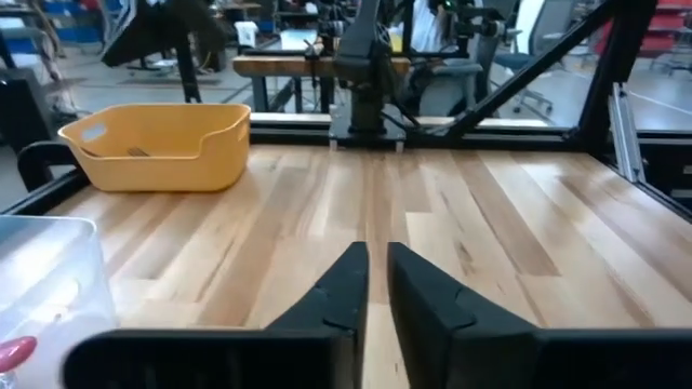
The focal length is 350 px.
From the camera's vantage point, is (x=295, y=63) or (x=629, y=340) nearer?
(x=629, y=340)

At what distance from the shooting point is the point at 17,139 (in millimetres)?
2715

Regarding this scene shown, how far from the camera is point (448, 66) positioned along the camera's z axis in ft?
5.579

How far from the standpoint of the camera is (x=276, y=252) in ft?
1.112

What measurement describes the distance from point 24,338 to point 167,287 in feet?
0.383

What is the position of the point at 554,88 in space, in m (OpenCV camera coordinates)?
(2.309, -1.230, 3.899)

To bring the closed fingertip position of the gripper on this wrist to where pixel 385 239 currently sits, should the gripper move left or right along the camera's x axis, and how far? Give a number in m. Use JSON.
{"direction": "right", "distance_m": 0.028}

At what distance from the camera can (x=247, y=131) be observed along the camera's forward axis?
1.563ft

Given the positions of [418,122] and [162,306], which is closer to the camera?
[162,306]

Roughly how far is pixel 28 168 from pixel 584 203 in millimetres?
714

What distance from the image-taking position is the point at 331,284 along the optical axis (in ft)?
0.241

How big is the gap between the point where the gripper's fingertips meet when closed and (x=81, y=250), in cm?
20.2

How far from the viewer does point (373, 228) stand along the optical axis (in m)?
0.376

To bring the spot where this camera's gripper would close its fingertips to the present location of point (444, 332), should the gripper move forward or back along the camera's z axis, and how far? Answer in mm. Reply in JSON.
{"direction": "back", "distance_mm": 49}

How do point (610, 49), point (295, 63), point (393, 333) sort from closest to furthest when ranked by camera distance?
point (393, 333) → point (610, 49) → point (295, 63)

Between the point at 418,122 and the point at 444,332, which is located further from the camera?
the point at 418,122

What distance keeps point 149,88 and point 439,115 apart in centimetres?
398.3

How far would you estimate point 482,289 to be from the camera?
29.6 cm

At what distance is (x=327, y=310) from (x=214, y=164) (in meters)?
0.389

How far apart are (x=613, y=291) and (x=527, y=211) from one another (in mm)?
133

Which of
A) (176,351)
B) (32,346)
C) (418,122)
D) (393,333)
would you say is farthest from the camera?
(418,122)

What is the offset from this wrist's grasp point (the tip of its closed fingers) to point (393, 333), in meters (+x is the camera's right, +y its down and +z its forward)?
(0.023, 0.081, 0.147)

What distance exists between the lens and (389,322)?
266mm

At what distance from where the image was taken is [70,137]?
41.5 centimetres

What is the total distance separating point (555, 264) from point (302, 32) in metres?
2.011

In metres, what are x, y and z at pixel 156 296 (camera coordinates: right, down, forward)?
(-0.157, 0.081, 0.285)

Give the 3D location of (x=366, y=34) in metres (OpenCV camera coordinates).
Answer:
(0.025, -0.235, 0.500)
